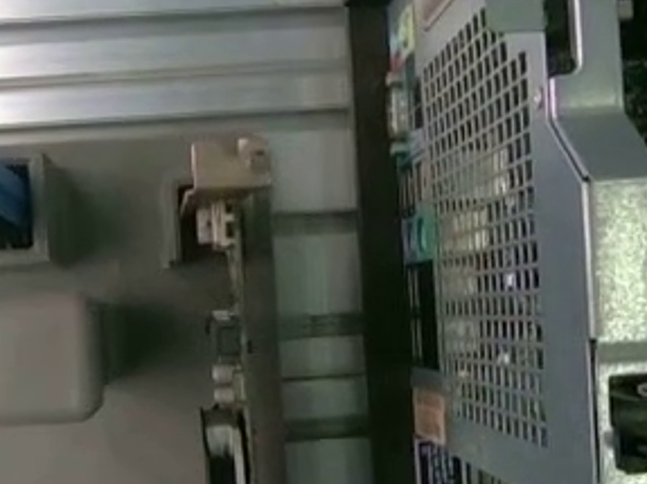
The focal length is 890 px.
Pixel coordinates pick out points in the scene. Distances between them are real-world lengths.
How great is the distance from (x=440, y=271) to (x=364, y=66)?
3.53 inches

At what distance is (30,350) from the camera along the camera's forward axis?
18.8cm

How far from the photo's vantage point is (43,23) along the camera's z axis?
0.34 m

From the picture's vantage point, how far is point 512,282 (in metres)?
0.23

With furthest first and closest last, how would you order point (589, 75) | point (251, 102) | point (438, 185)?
point (251, 102) → point (438, 185) → point (589, 75)

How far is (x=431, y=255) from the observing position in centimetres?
30.1

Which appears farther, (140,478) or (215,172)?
(140,478)

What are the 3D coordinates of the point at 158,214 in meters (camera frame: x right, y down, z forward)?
(-0.063, -0.010, 0.336)

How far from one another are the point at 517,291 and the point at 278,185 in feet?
0.47

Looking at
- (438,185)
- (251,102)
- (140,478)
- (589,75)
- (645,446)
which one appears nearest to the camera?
(645,446)

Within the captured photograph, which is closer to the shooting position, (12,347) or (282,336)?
(12,347)

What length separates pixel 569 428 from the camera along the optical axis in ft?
0.63

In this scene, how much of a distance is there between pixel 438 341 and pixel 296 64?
0.13m

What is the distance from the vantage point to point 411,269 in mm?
323

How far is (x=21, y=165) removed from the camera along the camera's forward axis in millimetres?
290

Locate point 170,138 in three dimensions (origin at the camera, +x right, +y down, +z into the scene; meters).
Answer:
(-0.059, -0.039, 0.339)

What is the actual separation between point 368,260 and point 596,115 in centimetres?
14.3

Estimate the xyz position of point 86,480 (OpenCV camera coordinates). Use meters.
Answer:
(-0.089, 0.090, 0.322)

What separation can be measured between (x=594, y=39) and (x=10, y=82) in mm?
224

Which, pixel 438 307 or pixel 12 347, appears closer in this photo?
pixel 12 347

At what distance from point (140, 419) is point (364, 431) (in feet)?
0.28

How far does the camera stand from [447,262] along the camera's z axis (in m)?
0.28

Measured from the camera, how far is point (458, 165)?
0.27 metres
